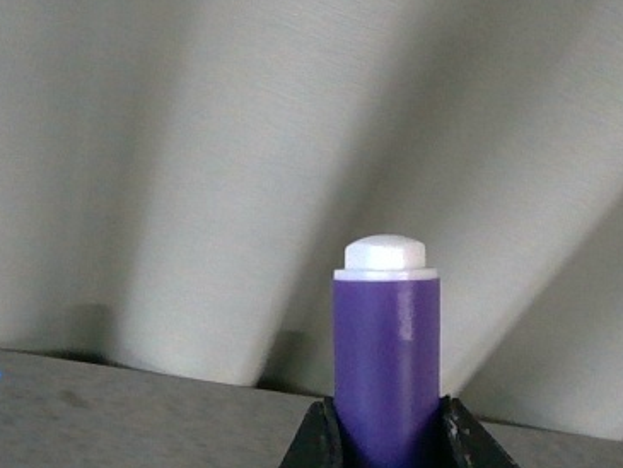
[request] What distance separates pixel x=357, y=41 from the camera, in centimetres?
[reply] Estimated at 26.5 cm.
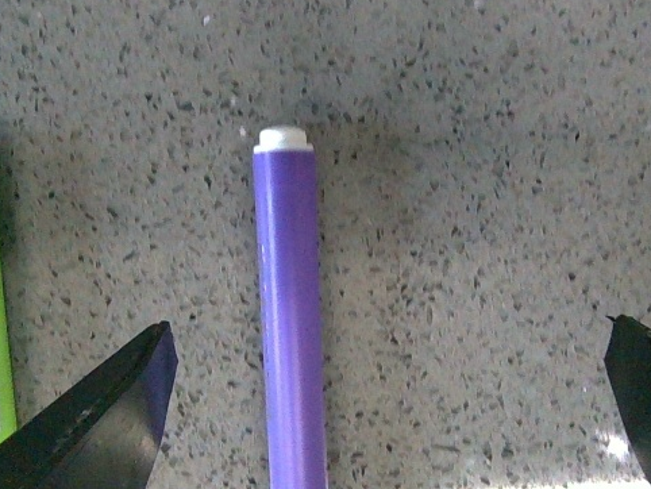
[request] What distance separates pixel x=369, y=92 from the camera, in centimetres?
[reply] Estimated at 14.3 cm.
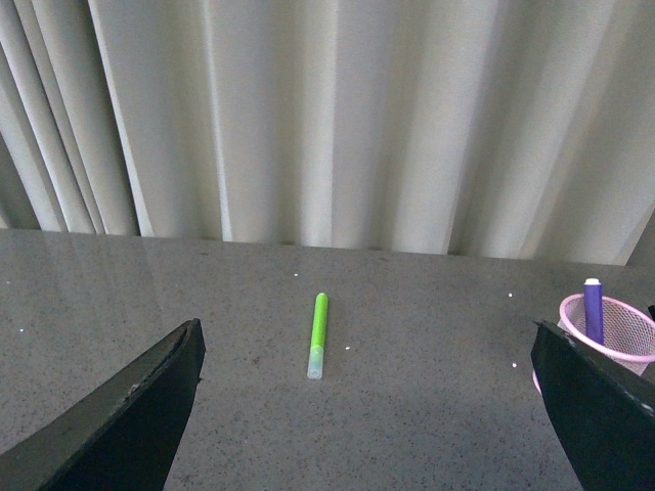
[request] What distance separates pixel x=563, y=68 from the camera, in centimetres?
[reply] Estimated at 51.4 cm.
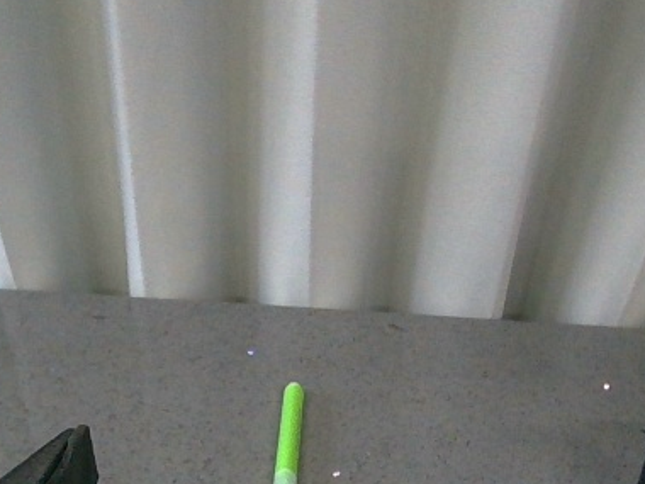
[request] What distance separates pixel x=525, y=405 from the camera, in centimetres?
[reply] Estimated at 55.0 cm.
